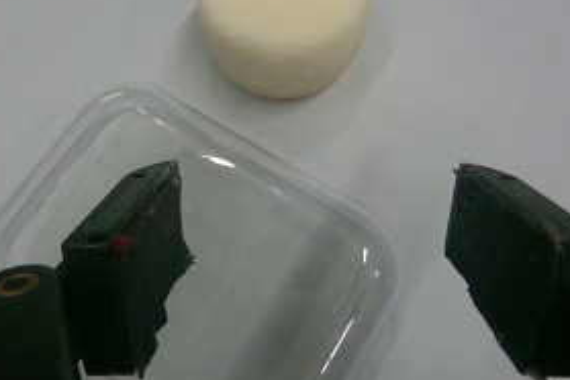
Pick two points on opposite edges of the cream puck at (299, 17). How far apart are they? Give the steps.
True size ≈ 5.9 cm
Edge pixels: (201, 17), (366, 17)
Apparent size = 366 - 201 = 165 px
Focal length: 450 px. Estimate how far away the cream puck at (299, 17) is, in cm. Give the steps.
Depth = focal length · true size / apparent size = 450 · 5.9 / 165 = 16.1 cm
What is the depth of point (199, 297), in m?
0.16
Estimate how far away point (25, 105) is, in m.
0.19
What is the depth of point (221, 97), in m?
0.19
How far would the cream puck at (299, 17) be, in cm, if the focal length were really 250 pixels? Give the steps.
Depth = focal length · true size / apparent size = 250 · 5.9 / 165 = 8.9 cm
